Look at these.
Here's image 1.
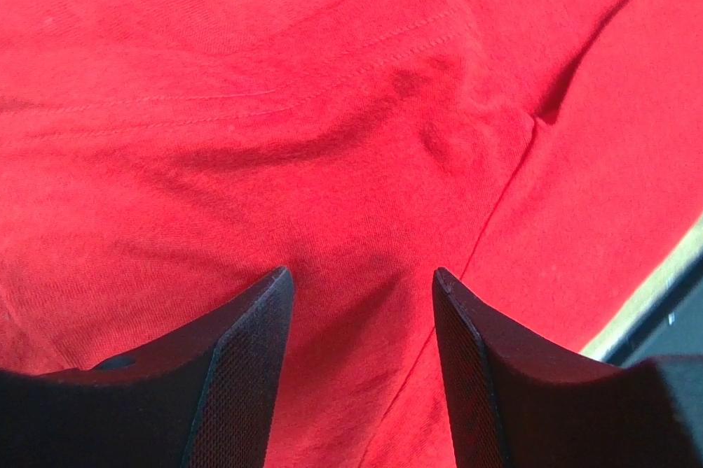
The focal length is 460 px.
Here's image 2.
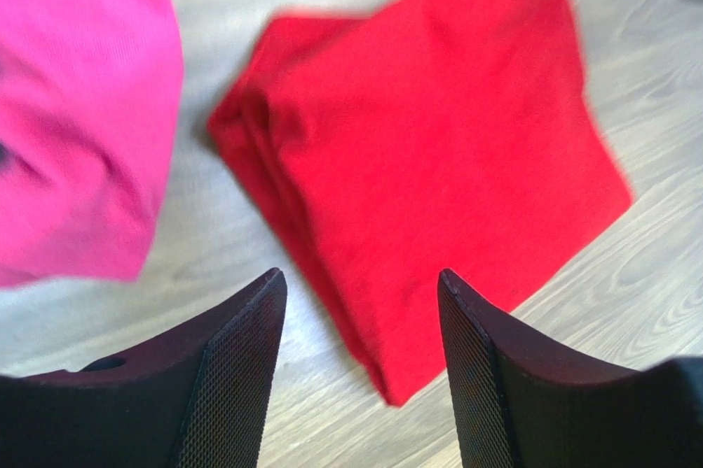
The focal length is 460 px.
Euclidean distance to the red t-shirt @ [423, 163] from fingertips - 4.9 in
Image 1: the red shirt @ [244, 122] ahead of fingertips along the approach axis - 1.4 in
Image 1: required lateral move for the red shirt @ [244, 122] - Left
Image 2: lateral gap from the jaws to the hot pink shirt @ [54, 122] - Left 2.9 in
